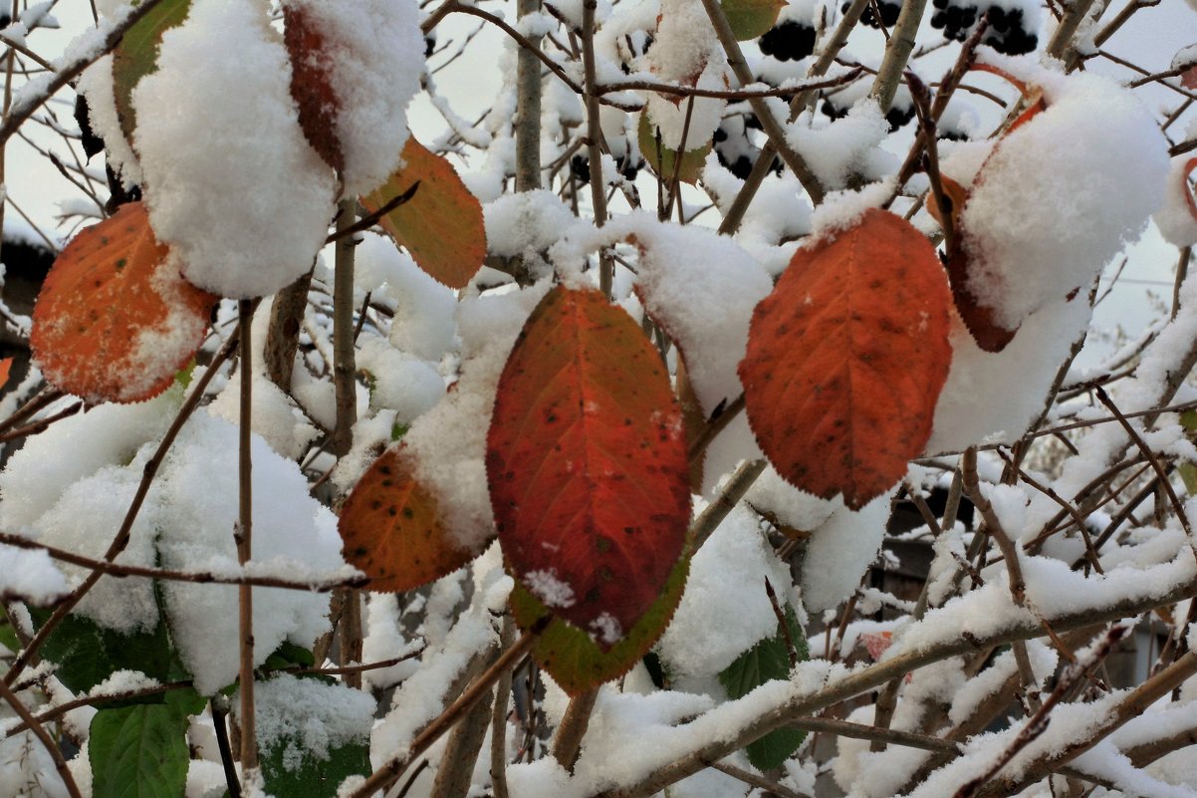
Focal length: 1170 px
| which farther the twig at <244, 537> or the leaf at <587, 462> | The twig. |
| the green leaf at <583, 650> range from camera | 10.5 inches. |
| the point at <376, 41> depth from viewpoint | 9.3 inches. |
| the point at <1122, 595> to the point at <572, 573> depth separation | 3.8 inches. |
| depth at the point at <1022, 611> | 12.3 inches. |
| distance from the twig at <244, 537> to the leaf at <587, 462> | 3.7 inches. |
